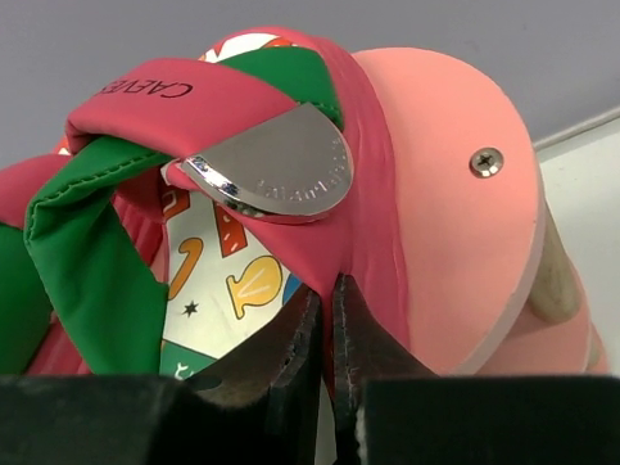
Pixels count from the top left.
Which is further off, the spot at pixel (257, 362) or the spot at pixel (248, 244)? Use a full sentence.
Given the spot at pixel (257, 362) and the spot at pixel (248, 244), the farther one from the lens is the spot at pixel (248, 244).
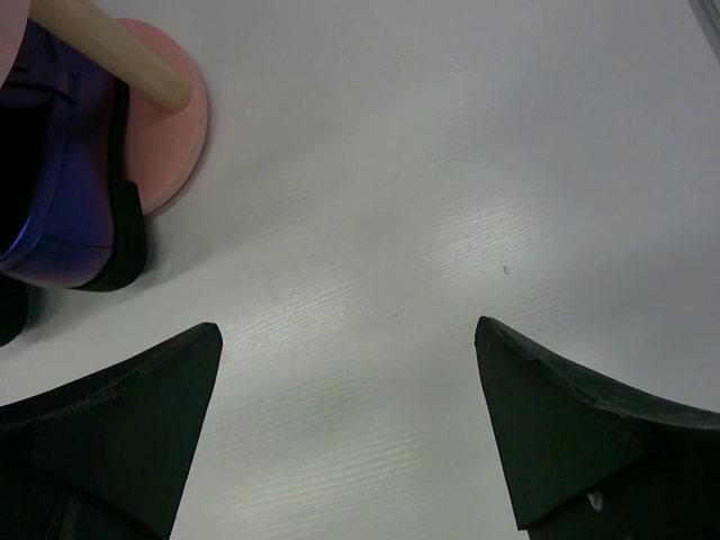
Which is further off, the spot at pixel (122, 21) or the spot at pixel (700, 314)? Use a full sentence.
Given the spot at pixel (122, 21) and the spot at pixel (700, 314), the farther one from the lens is the spot at pixel (122, 21).
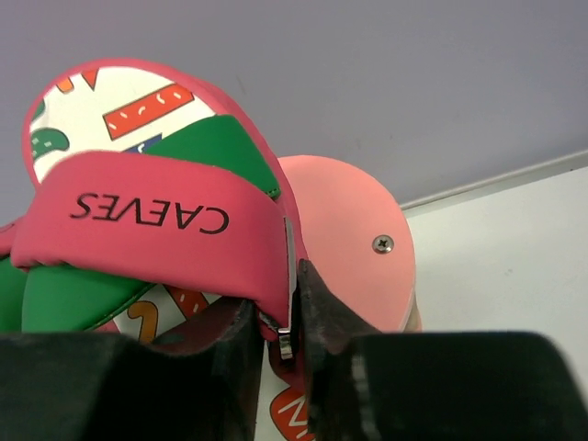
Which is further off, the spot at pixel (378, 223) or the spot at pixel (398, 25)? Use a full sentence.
Given the spot at pixel (378, 223) and the spot at pixel (398, 25), the farther one from the lens is the spot at pixel (398, 25).
